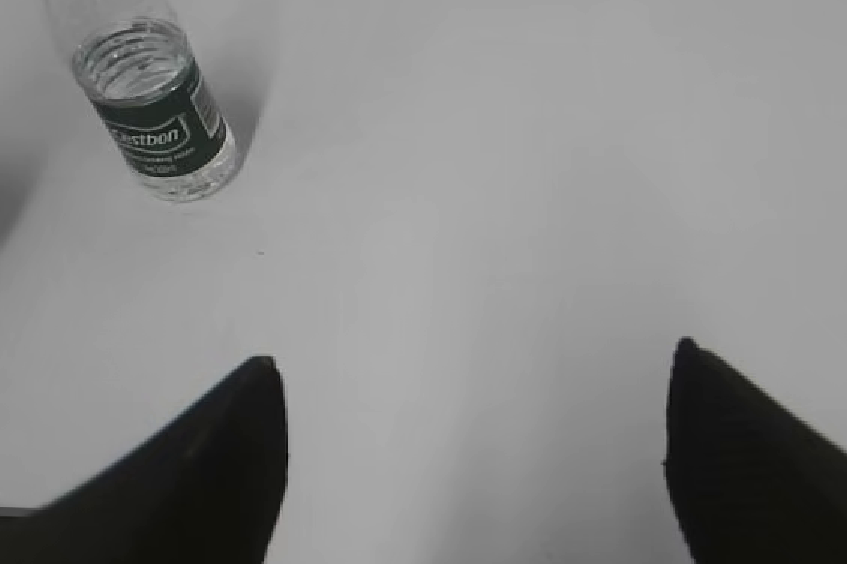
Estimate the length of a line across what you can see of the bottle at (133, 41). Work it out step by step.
Real size ≈ 5.5 cm
Edges: (73, 77), (175, 18)
Size in pixels = sqrt((175 - 73)^2 + (77 - 18)^2) = 118 px
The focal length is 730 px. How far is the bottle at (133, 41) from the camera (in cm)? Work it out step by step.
Depth = focal length * real size / size in pixels = 730 * 5.5 / 118 = 34.0 cm
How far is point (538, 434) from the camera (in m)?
0.342
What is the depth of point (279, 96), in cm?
47.5
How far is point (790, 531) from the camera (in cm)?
7.9
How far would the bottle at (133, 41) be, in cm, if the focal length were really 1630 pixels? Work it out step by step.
Depth = focal length * real size / size in pixels = 1630 * 5.5 / 118 = 76.0 cm
